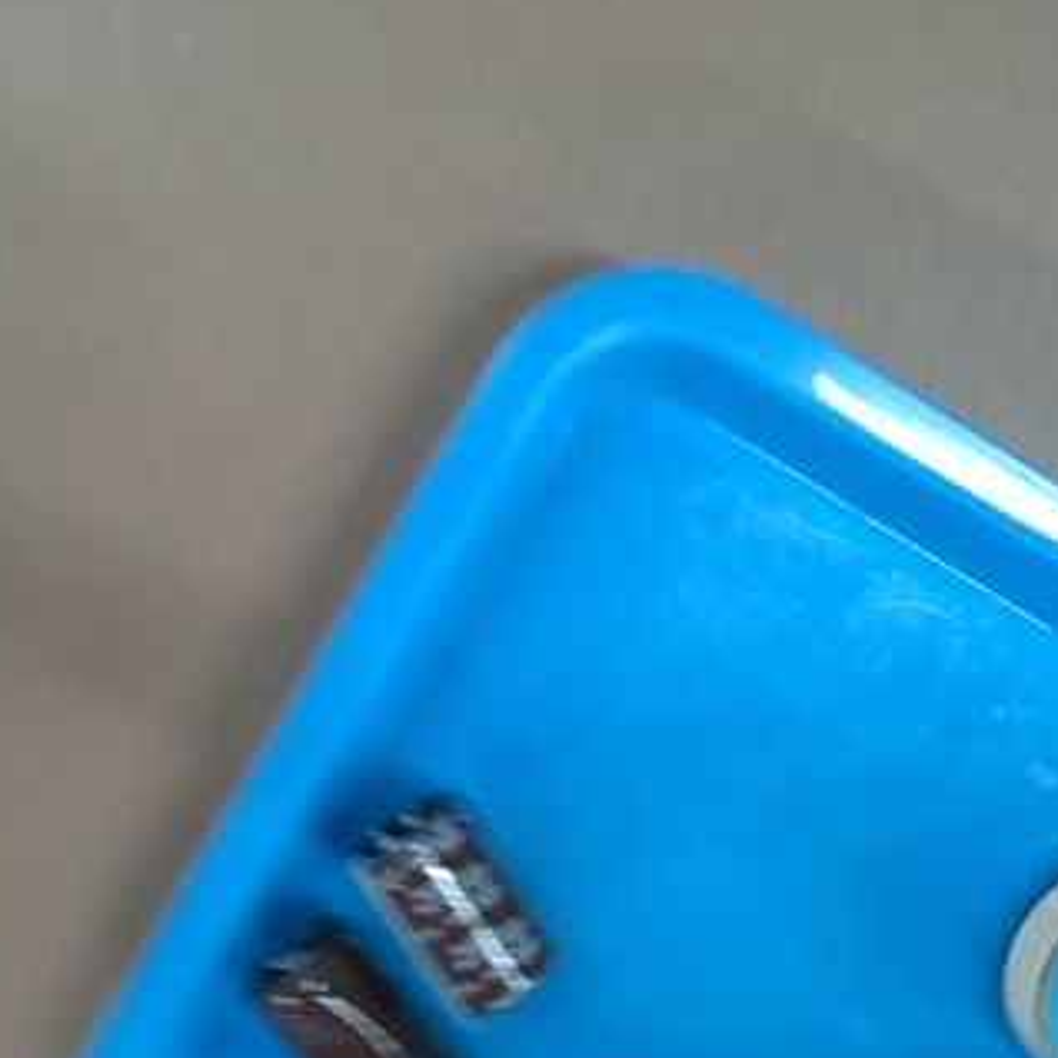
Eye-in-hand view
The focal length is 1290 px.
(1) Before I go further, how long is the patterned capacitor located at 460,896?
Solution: 5 centimetres.
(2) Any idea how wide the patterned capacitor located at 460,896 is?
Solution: 3 centimetres.
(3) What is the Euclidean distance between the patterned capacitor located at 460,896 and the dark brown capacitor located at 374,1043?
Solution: 4 centimetres.
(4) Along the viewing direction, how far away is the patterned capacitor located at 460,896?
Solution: 29 centimetres.
